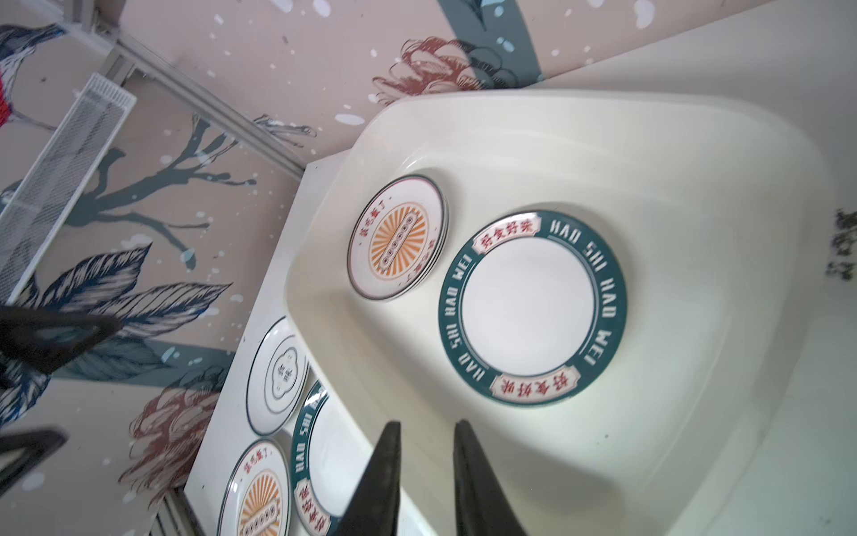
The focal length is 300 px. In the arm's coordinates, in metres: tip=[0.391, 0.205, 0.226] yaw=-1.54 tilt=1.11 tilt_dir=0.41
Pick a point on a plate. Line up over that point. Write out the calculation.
Plate: pixel (534, 304)
Spot straight below the gripper: (578, 439)
Offset right in the picture ≈ -0.013 m
Offset up in the picture ≈ 0.108 m
Picture right, in the arm's axes = (cos(yaw), sin(yaw)) = (cos(-1.54), sin(-1.54)) = (0.031, -1.000)
Picture up, in the arm's axes = (-sin(yaw), cos(yaw)) = (1.000, 0.031)
Move = offset right × picture right + offset up × picture up = -0.013 × (0.031, -1.000) + 0.108 × (1.000, 0.031) = (0.108, 0.016) m
New position = tip + move = (0.391, 0.205) + (0.108, 0.016) = (0.499, 0.221) m
Distance to move = √(0.108² + 0.016²) = 0.109 m
Lined up before the move (within 0.02 m)? 0.109 ≥ 0.02, so no
